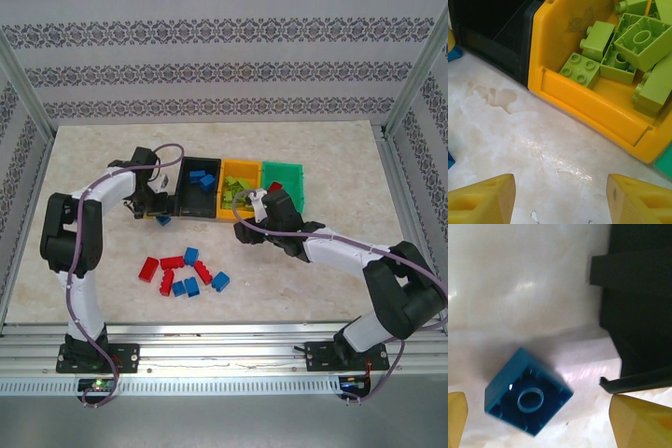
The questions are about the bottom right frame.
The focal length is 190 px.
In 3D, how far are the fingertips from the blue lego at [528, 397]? I estimate 0.006 meters.
